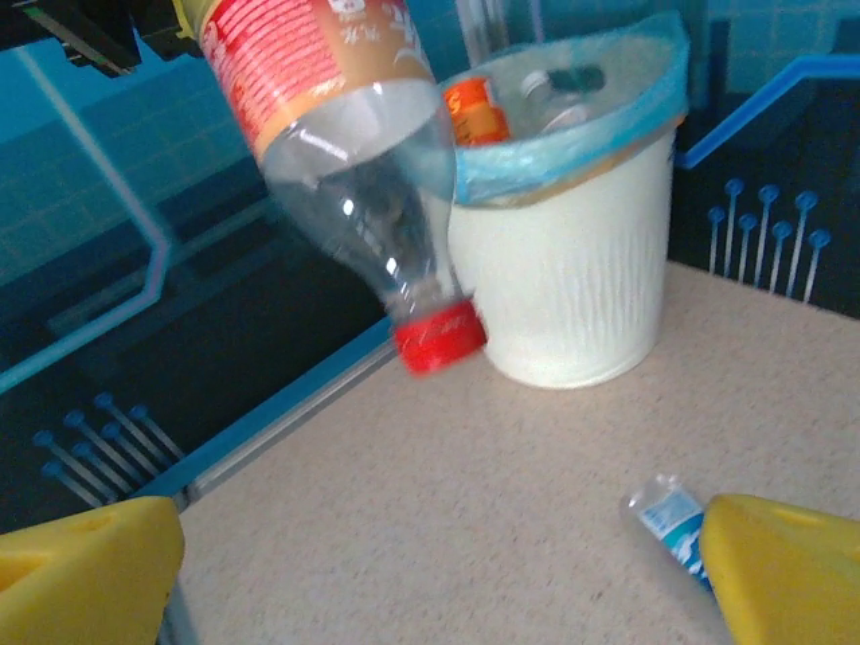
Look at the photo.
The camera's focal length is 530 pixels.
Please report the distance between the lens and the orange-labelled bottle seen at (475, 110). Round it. 46 cm
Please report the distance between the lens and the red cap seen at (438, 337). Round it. 17 cm
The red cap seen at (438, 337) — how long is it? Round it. 3 cm
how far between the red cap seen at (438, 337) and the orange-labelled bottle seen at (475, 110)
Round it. 36 cm
